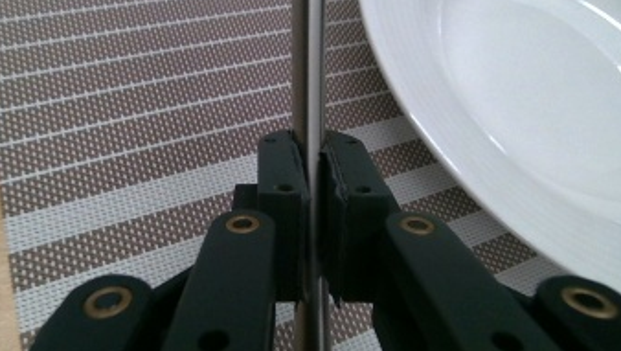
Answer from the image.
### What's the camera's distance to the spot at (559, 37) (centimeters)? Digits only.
19.5

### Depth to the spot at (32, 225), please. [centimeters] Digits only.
11.4

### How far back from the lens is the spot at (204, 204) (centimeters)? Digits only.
13.0

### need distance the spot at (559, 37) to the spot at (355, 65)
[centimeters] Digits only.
10.4

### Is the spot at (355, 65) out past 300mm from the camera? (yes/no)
No

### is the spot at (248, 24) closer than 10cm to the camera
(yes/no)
No

